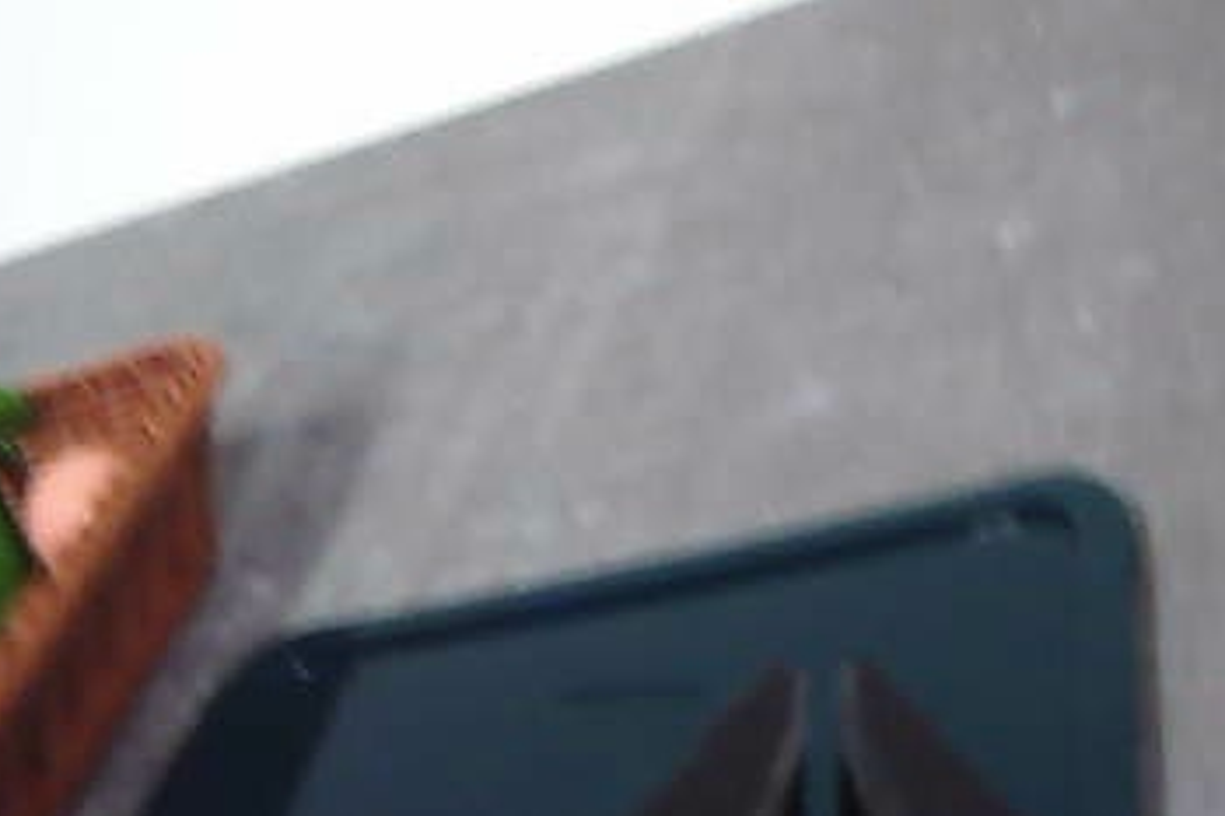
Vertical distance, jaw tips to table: 166 mm
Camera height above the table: 250 mm
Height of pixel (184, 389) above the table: 60 mm
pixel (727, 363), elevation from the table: 0 mm
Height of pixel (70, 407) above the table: 56 mm
